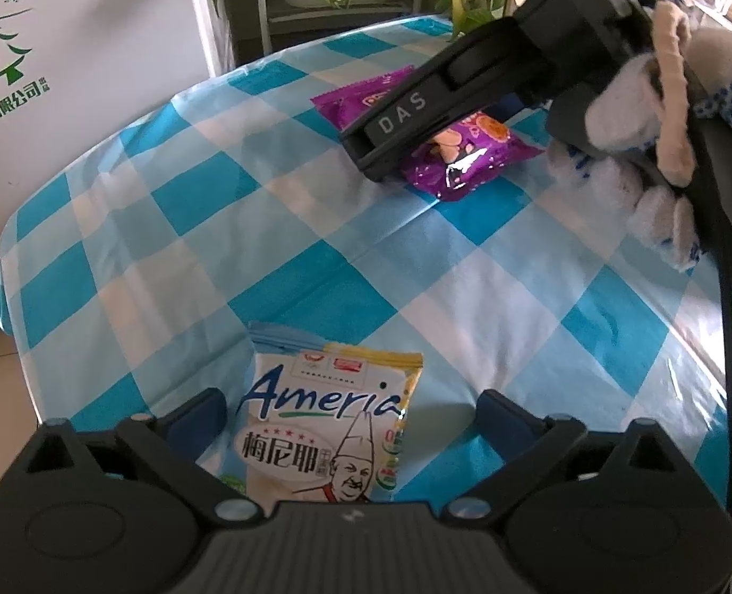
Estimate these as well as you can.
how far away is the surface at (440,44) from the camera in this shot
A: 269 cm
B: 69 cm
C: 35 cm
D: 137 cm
C
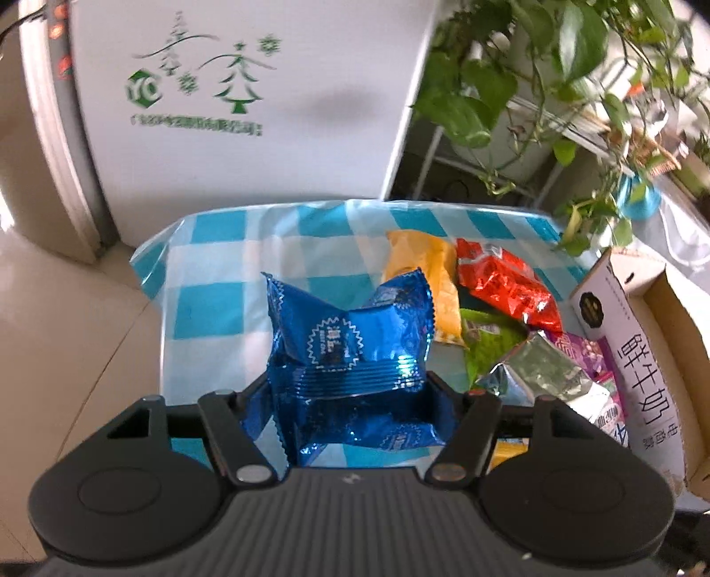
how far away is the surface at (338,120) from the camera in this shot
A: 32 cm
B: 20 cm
A
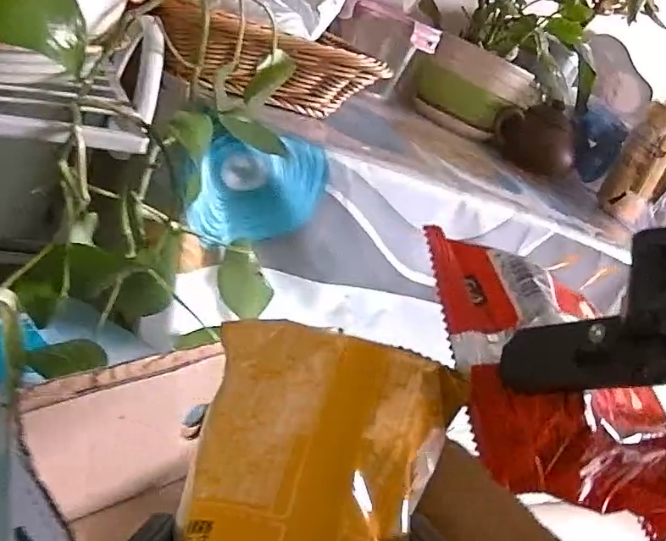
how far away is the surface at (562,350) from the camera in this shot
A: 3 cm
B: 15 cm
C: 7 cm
B
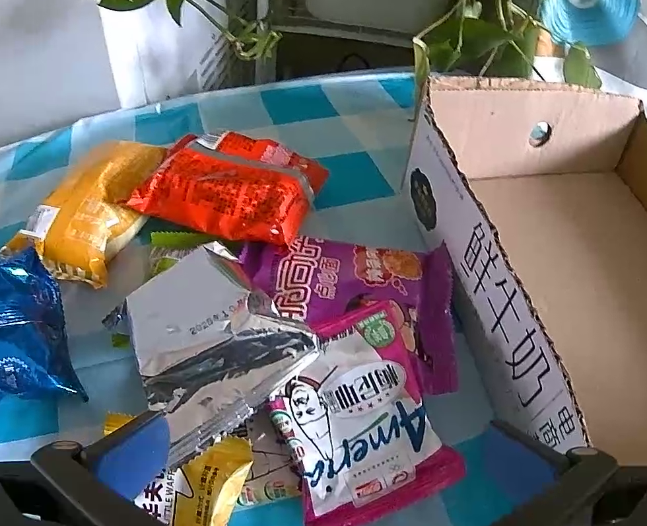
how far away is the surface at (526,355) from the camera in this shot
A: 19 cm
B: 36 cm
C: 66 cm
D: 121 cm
A
